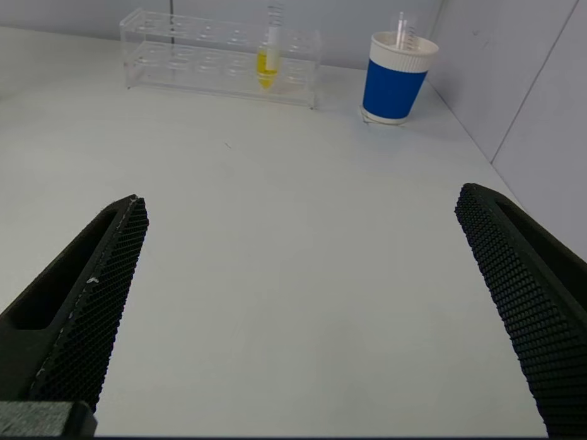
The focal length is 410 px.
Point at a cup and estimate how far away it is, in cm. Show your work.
Pixel: (396, 65)
Edge pixels: (391, 123), (404, 49)
Size in the image = sqrt((404 - 391)^2 + (123 - 49)^2) = 75 px
Physical size: about 8.8 cm
Depth = focal length * physical size / size in the image = 410 * 8.8 / 75 = 48.1 cm
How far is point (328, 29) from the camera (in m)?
0.639
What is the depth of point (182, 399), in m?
0.214
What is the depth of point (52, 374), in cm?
7.1
